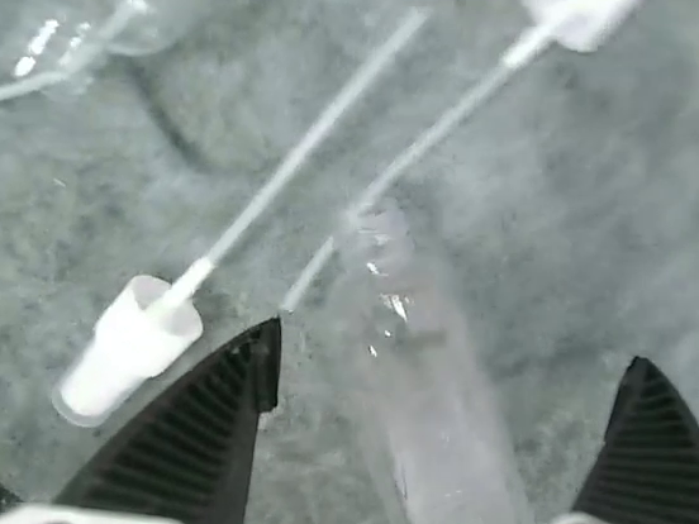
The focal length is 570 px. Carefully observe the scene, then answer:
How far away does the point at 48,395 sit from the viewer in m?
0.174

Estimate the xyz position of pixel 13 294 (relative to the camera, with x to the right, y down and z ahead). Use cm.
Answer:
(-9.7, 0.9, 16.5)

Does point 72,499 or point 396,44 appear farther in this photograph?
point 396,44

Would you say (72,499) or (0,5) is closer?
(72,499)

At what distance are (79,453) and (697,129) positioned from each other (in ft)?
0.719

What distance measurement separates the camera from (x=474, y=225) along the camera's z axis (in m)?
0.178

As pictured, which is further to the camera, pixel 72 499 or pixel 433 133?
pixel 433 133

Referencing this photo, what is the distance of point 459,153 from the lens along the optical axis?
17.2 cm

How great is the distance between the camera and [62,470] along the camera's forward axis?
18.2cm

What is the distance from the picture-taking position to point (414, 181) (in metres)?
0.172

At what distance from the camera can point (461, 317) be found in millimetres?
185

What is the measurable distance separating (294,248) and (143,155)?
0.050 m

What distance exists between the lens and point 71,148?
0.512 ft

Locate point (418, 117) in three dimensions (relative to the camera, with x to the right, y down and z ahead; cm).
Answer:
(2.0, -4.3, 16.8)

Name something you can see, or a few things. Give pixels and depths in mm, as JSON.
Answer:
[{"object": "capless bottle", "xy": [400, 289], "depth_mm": 180}]

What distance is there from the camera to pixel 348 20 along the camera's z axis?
0.158 meters

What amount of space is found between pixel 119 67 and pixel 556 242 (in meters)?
0.139
